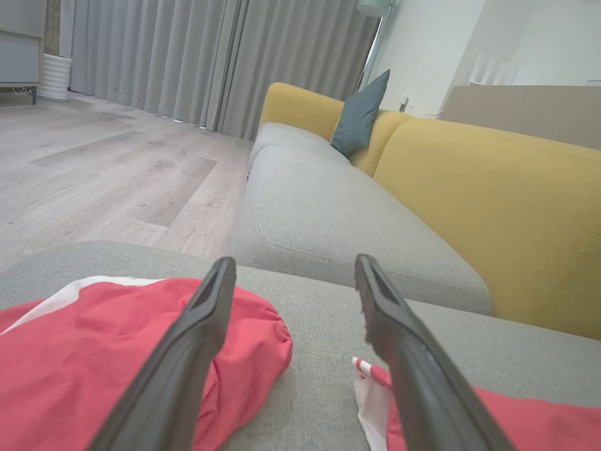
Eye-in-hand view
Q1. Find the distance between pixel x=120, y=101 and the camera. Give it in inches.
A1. 130.2 in

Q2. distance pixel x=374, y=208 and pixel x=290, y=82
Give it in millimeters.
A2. 3024 mm

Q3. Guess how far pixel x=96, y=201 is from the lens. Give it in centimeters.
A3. 119.1 cm

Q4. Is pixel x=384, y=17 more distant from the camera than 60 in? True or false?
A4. True

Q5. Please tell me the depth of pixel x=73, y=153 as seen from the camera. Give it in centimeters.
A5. 159.1 cm

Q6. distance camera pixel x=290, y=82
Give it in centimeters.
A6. 343.8 cm

